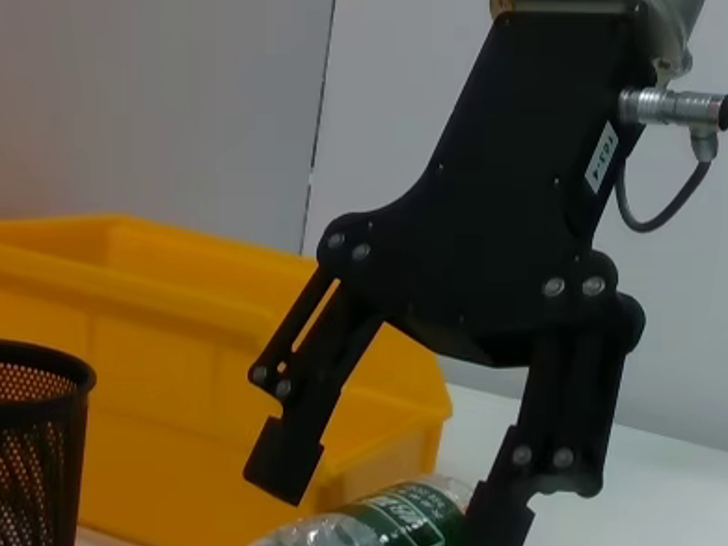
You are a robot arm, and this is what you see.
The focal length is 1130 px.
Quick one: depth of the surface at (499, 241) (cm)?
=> 30.2 cm
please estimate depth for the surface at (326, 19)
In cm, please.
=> 88.2 cm
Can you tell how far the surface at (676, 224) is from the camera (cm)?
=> 81.9 cm
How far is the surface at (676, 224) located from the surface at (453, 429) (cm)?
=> 23.3 cm
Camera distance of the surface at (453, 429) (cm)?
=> 74.2 cm
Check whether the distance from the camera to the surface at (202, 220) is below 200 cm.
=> Yes
